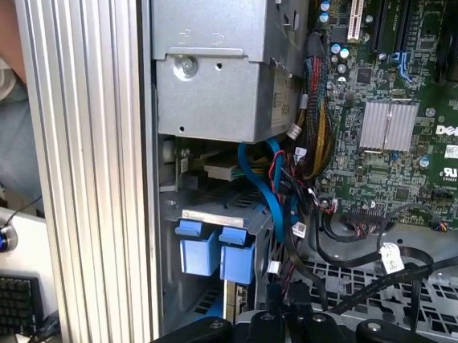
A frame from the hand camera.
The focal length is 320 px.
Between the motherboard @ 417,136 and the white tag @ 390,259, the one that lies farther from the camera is the motherboard.
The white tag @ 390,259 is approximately 1.4 centimeters in width.
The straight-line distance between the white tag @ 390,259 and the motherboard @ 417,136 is 13.0 centimeters.
